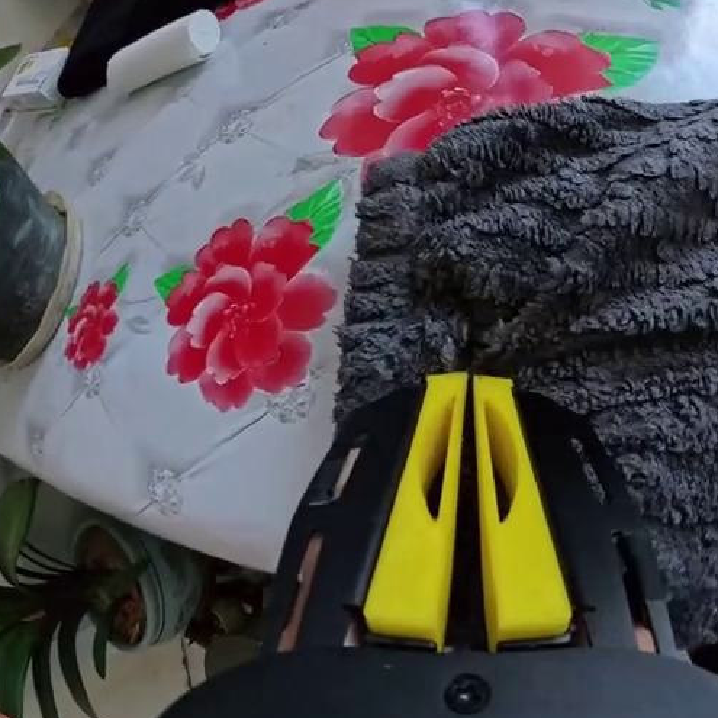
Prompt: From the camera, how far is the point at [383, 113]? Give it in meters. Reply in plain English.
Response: In this image, the depth of the point at [383, 113] is roughly 0.243 m.

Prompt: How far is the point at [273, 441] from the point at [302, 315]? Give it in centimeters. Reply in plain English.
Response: Taking depth into account, the point at [273, 441] and the point at [302, 315] are 7.1 cm apart.

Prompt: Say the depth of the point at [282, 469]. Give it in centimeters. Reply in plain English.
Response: Relative to the camera, the point at [282, 469] sits at a depth of 22.0 cm.

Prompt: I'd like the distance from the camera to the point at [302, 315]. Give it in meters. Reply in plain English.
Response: Relative to the camera, the point at [302, 315] sits at a depth of 0.234 m.

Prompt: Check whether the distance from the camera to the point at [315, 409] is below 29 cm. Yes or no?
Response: Yes

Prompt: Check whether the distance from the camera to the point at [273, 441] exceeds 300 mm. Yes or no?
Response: No

